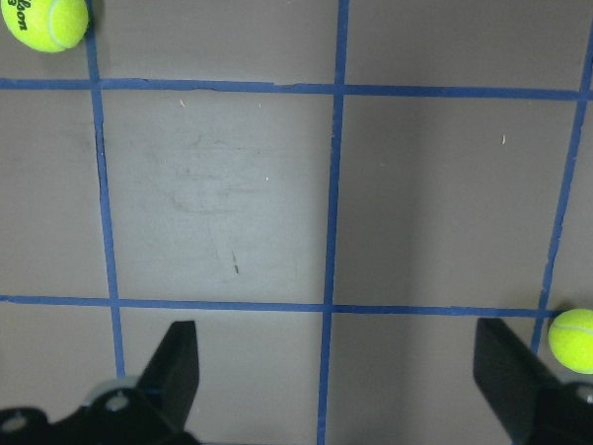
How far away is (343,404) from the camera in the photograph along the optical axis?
54.9 centimetres

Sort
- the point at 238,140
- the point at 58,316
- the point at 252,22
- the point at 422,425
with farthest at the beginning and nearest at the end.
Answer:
the point at 422,425 > the point at 58,316 > the point at 238,140 > the point at 252,22

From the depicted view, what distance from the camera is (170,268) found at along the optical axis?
501mm

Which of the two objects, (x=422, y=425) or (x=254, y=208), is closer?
(x=254, y=208)

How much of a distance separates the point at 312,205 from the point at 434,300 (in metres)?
0.173

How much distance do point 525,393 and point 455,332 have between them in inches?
17.12

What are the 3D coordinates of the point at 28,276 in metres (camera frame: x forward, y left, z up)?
(0.507, 0.293, -0.059)

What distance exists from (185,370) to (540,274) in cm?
47.1

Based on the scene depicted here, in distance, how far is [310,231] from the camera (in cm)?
48.6

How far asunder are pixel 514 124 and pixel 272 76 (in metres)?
0.242

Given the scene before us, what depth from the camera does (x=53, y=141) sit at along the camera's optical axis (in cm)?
46.2

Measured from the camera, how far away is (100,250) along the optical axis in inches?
19.53

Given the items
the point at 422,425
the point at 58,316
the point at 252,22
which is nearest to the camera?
the point at 252,22

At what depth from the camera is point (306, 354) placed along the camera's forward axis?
530 millimetres

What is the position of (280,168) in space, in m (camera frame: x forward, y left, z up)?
(0.467, 0.016, 0.055)

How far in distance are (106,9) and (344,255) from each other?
332mm

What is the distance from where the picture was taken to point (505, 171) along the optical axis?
1.523 ft

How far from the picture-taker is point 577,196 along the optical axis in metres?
0.471

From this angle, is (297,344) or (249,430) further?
(249,430)

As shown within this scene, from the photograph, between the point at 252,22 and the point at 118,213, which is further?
the point at 118,213

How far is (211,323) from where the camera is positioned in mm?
520

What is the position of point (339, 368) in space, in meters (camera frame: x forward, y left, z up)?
(0.535, -0.050, -0.169)

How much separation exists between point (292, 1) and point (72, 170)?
274 mm
